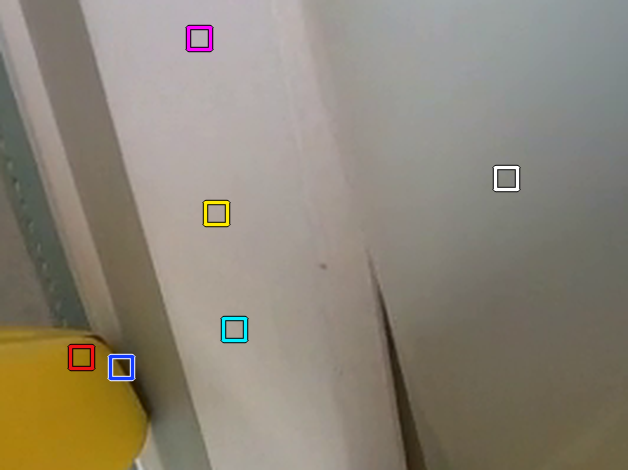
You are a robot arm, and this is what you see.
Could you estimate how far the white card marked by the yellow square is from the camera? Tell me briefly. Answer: Roughly 9.6 centimeters from the viewpoint.
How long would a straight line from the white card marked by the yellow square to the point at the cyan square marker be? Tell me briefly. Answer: Approximately 1.3 centimeters.
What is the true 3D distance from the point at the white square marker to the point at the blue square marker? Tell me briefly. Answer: roughly 7.6 centimeters
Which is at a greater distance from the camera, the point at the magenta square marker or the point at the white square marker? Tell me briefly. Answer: The point at the magenta square marker, it's more distant.
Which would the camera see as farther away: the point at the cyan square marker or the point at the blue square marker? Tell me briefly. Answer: The point at the blue square marker is further.
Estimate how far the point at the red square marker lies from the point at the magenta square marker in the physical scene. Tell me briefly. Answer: Close to 4.4 centimeters.
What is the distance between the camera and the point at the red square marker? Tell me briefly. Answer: The camera is 11.2 centimeters from the point at the red square marker.
